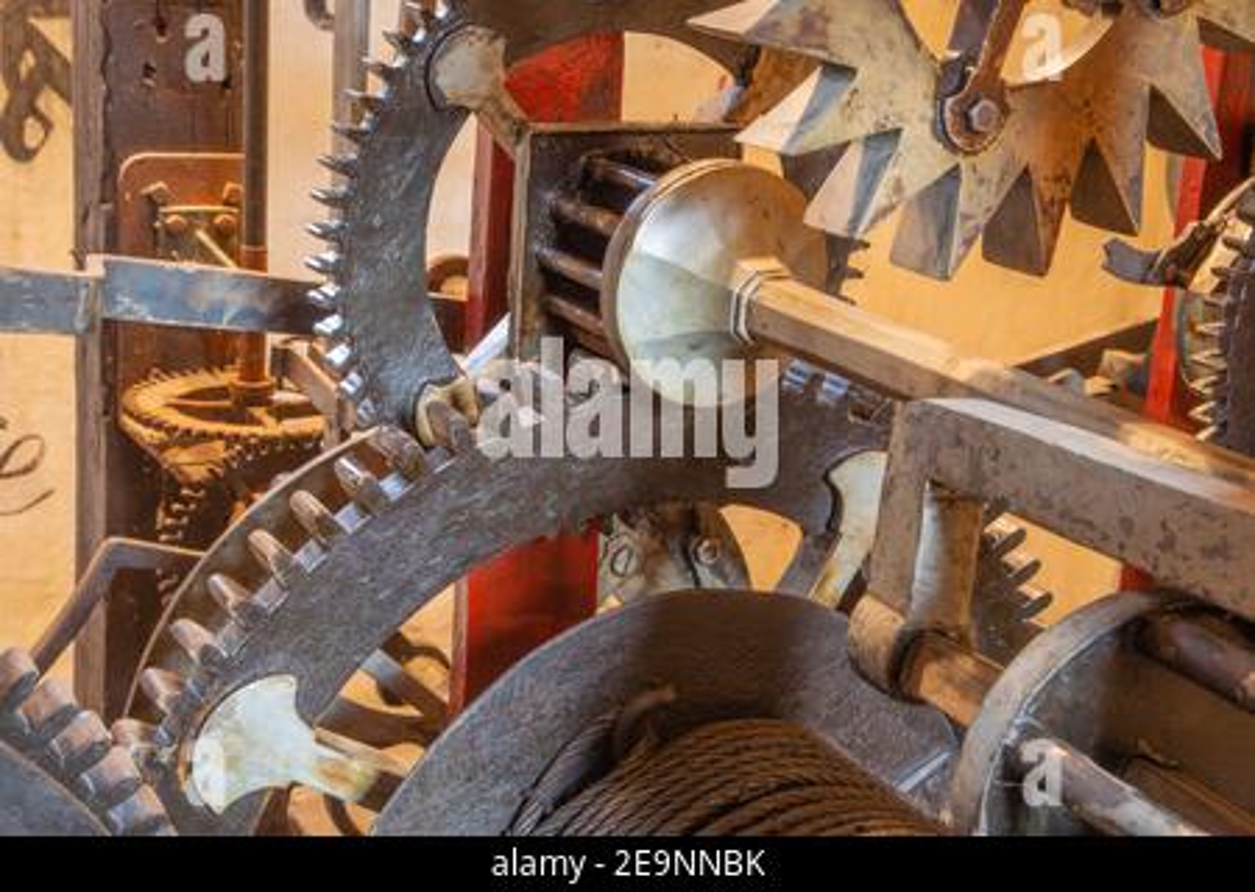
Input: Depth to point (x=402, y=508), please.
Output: I'd estimate 172.6 centimeters.
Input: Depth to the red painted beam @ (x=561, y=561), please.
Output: I'd estimate 214.0 centimeters.
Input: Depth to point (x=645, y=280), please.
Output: I'd estimate 168.7 centimeters.
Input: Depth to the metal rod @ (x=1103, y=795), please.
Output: I'd estimate 127.2 centimeters.
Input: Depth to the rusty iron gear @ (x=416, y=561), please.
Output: I'd estimate 174.2 centimeters.
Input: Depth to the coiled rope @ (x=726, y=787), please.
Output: I'd estimate 169.1 centimeters.
